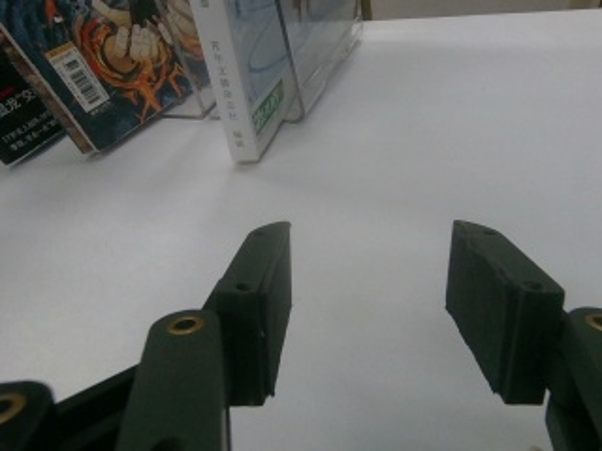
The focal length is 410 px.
foreground pick, the spot at (384, 34) vs the spot at (95, 314) ... the spot at (95, 314)
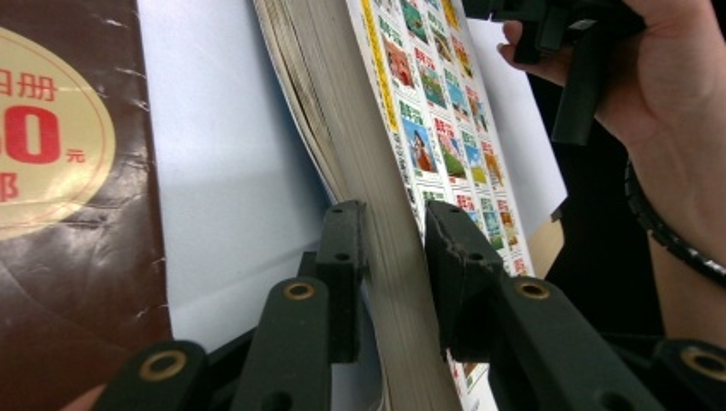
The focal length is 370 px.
foreground pick, the spot at (24, 74) vs the spot at (497, 86) ... the spot at (24, 74)
